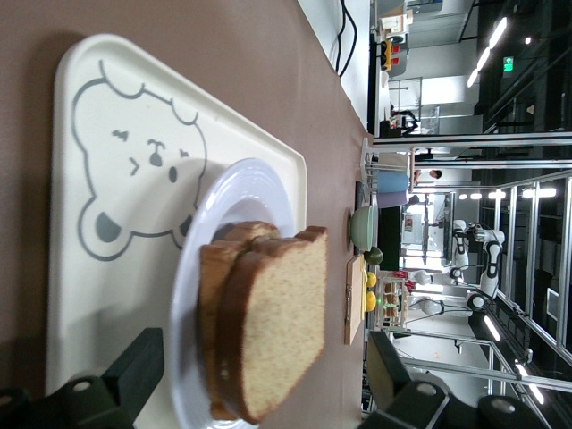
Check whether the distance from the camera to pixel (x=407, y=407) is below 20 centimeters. Yes
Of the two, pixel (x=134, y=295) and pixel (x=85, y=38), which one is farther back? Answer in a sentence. Looking at pixel (x=134, y=295) and pixel (x=85, y=38), the one further back is pixel (x=134, y=295).
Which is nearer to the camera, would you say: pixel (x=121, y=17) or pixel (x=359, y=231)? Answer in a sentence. When pixel (x=121, y=17) and pixel (x=359, y=231) are compared by distance to the camera, the closer is pixel (x=121, y=17).
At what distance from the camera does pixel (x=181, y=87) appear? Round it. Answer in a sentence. Pixel (x=181, y=87) has a depth from the camera of 22 centimeters.
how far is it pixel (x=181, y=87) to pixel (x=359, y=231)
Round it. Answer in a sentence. The real-world distance between pixel (x=181, y=87) and pixel (x=359, y=231) is approximately 81 centimeters.
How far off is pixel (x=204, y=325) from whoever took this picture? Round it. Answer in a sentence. The camera sees pixel (x=204, y=325) at a depth of 20 centimeters.
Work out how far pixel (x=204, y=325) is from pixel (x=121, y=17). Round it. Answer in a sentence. From pixel (x=204, y=325) to pixel (x=121, y=17) it is 18 centimeters.
